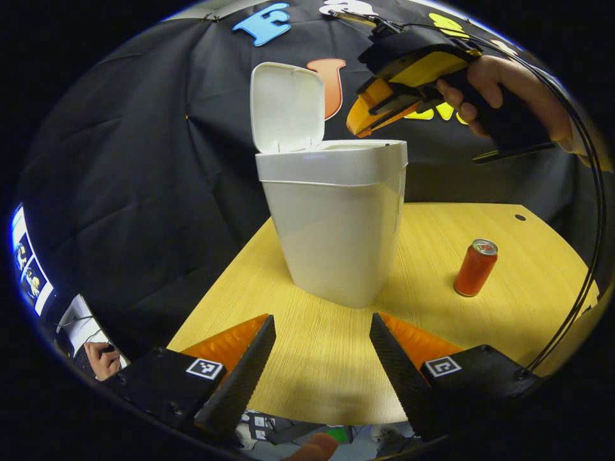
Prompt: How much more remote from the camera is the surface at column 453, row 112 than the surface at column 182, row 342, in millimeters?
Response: 153 millimeters

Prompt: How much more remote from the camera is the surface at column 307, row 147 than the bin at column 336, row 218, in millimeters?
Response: 121 millimeters

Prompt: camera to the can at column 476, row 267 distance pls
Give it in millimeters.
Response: 253 millimeters

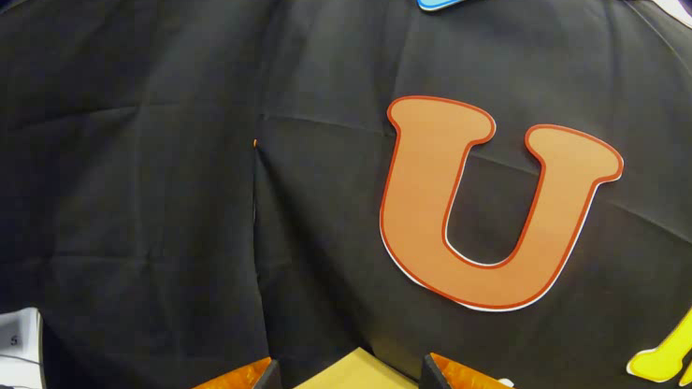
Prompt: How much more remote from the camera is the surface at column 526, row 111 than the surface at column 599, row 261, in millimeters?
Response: 66 millimeters

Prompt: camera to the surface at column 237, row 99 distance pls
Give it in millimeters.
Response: 549 millimeters

